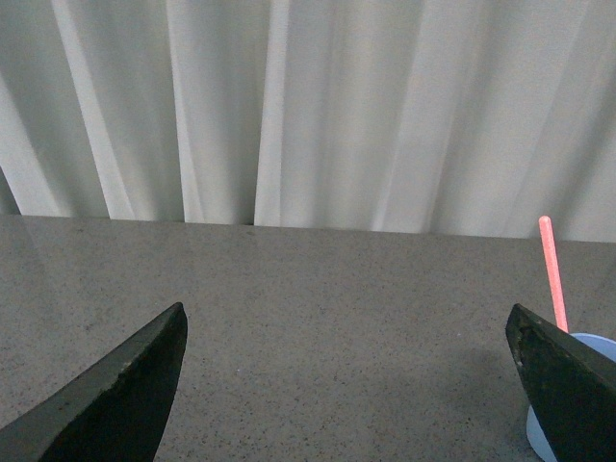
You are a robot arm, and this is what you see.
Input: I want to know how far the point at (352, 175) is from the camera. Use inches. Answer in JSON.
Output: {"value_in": 24.6}
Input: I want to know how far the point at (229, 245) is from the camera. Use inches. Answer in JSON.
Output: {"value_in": 24.2}
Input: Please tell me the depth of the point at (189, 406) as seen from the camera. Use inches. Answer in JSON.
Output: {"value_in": 14.5}
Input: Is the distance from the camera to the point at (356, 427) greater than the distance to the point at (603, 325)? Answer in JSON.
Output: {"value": false}
